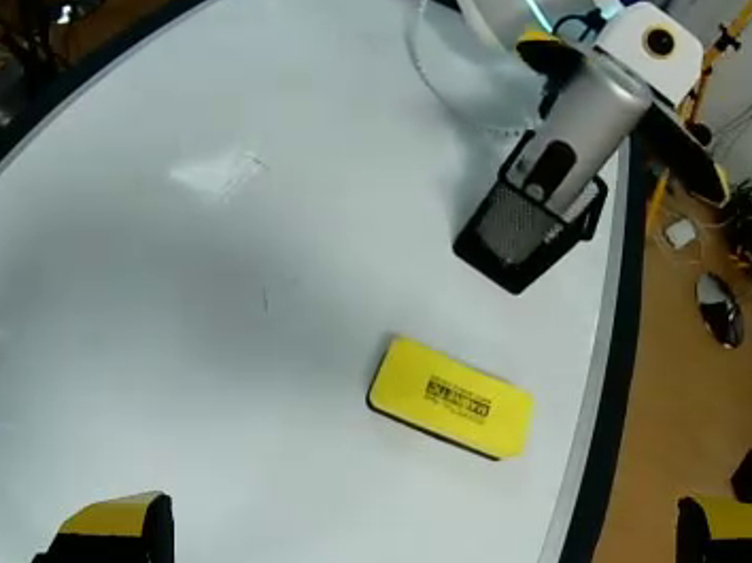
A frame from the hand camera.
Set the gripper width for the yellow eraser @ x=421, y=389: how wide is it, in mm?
approximately 50 millimetres
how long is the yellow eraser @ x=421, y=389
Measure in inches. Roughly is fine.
approximately 4 inches
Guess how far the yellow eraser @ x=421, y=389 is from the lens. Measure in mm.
approximately 289 millimetres
